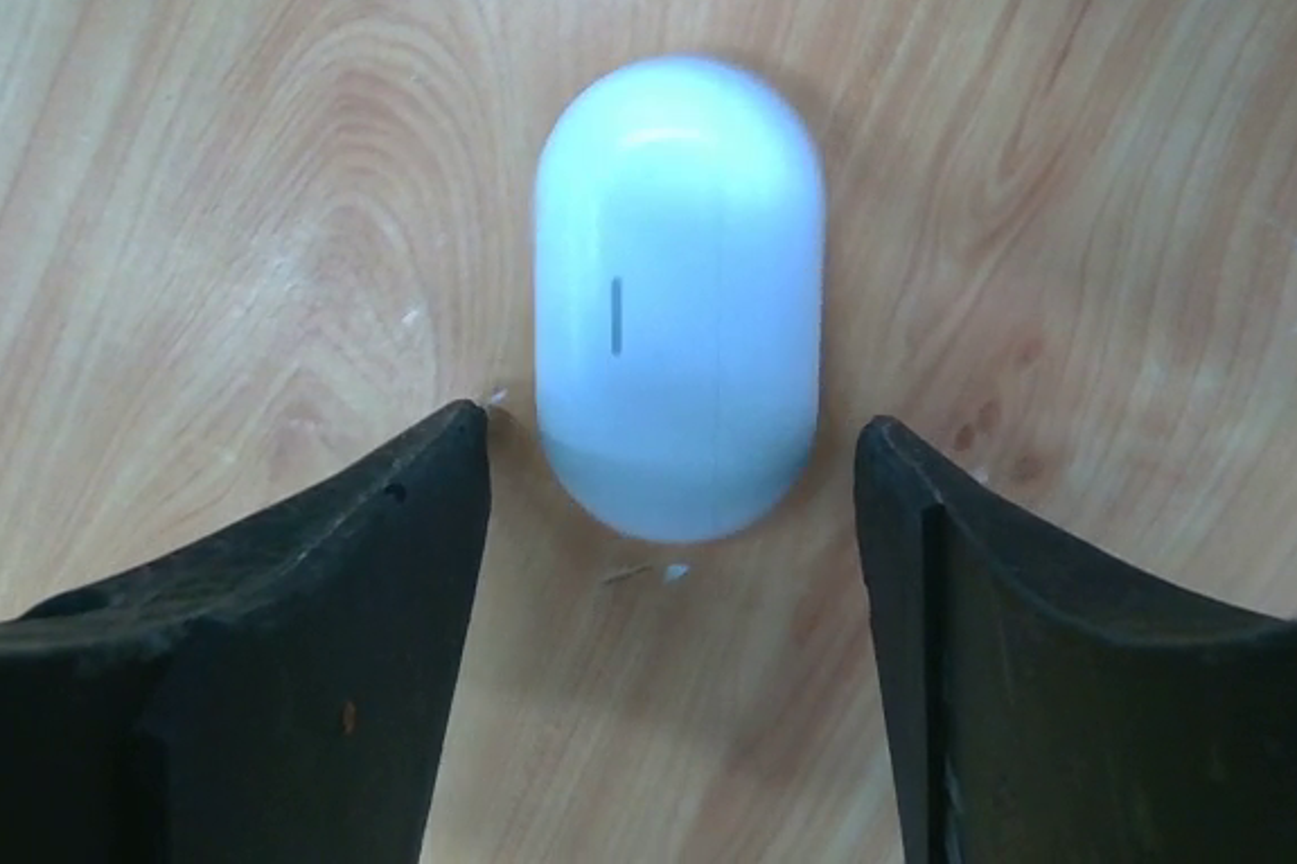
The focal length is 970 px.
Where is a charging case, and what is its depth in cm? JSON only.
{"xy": [682, 294], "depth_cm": 12.9}
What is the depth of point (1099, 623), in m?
0.07
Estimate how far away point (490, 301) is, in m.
0.15
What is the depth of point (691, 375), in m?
0.13
